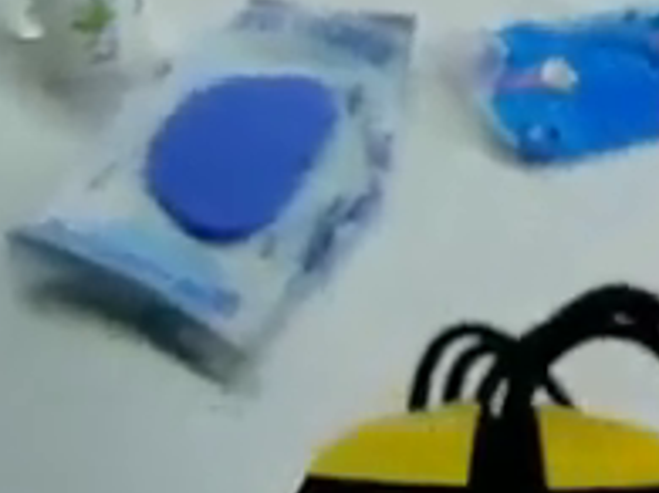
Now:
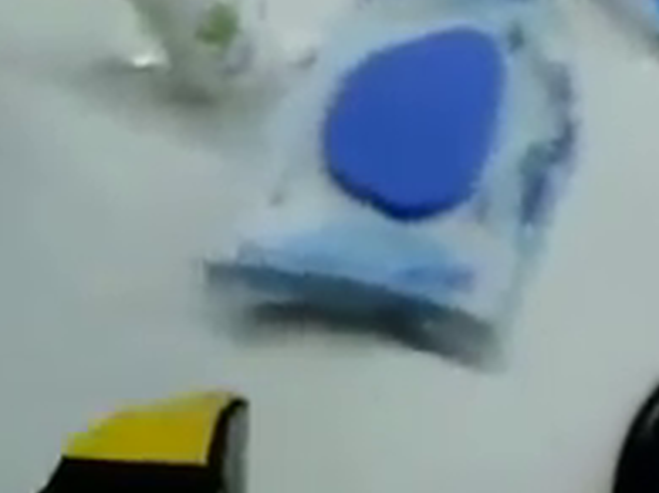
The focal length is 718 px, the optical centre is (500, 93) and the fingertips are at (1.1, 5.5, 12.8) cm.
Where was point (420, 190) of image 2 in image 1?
[219, 214]
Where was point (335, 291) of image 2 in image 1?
[112, 282]
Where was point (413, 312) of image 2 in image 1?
[175, 320]
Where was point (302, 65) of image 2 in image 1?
[157, 73]
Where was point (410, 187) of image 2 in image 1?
[211, 209]
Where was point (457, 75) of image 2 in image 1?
[289, 119]
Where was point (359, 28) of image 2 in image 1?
[219, 53]
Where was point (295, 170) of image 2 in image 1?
[118, 165]
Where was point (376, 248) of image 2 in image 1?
[163, 254]
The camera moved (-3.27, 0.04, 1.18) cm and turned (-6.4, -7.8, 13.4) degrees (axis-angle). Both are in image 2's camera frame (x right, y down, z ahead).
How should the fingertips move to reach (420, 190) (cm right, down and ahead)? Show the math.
Match in image 1: (219, 214)
Lens distortion: too large to triangulate
Estimated depth ≈ 26.6 cm
Right of the camera = (x - centre x) × depth / focal length = (420 - 500) × 26.6 / 718 = -3.0 cm
Down from the camera = (y - centre y) × depth / focal length = (190 - 93) × 26.6 / 718 = 3.6 cm
Offset = (right, down, depth) - fingertips = (-3.0, 3.6, 26.6) - (1.1, 5.5, 12.8) = (-4.1, -1.9, 13.8) cm
Between the fingers? no
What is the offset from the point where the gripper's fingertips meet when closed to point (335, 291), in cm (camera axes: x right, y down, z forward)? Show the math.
Match in image 1: (112, 282)
Lens distortion: too large to triangulate
Estimated depth ≈ 22.4 cm
Right of the camera ≈ -5.4 cm
Down from the camera ≈ 6.5 cm
Offset = (right, down, depth) - fingertips = (-5.4, 6.5, 22.4) - (1.1, 5.5, 12.8) = (-6.5, 1.0, 9.6) cm
Between the fingers? no
